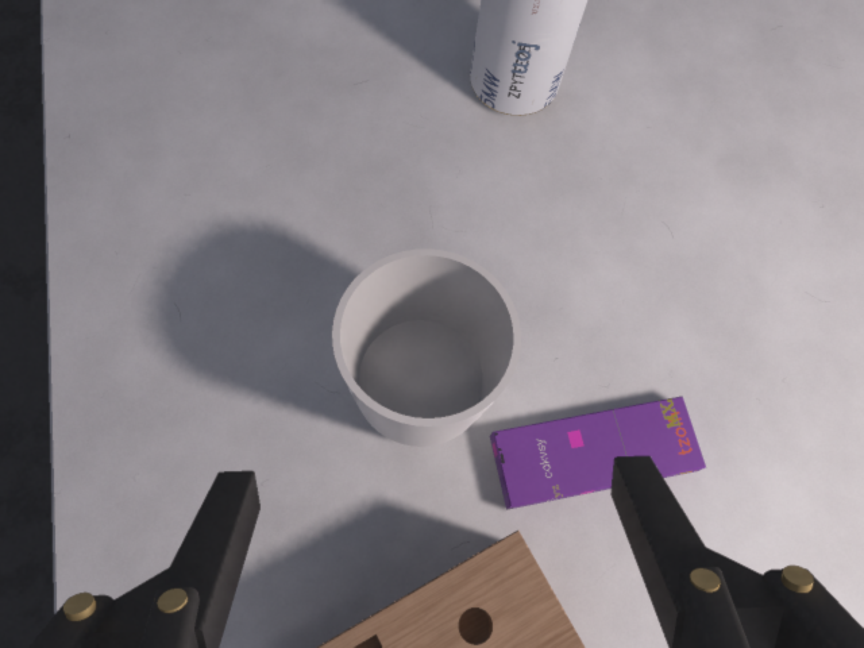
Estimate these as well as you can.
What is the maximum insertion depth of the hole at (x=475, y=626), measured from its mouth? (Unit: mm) 11
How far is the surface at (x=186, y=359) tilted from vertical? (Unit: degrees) 90
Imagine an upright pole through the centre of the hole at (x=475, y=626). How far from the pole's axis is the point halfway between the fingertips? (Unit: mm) 40
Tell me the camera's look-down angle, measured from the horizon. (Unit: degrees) 69
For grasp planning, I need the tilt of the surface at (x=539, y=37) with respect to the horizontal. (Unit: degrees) 90
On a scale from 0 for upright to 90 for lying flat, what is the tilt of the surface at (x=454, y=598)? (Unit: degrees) 90
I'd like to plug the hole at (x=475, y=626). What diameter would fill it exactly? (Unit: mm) 13
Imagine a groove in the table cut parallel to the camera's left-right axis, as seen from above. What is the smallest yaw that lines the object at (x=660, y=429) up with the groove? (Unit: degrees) 11
